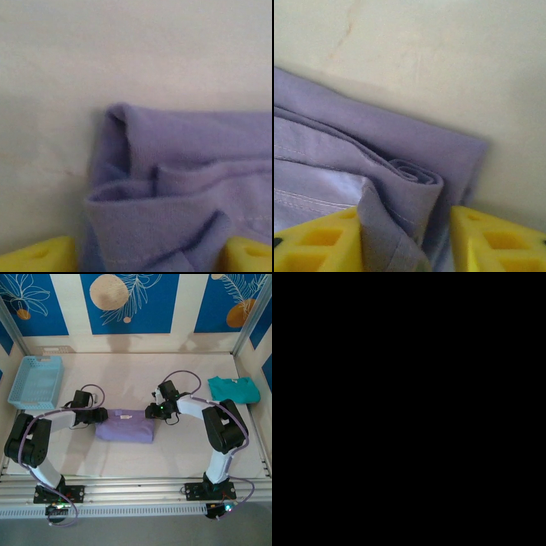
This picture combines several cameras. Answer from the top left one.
Query: The fabric seen at (148, 232) is how far from the camera, in cm? No need to be exact. Number only.
Result: 8
Query: Up or down in the image to point at the fabric seen at (148, 232)?
Result: up
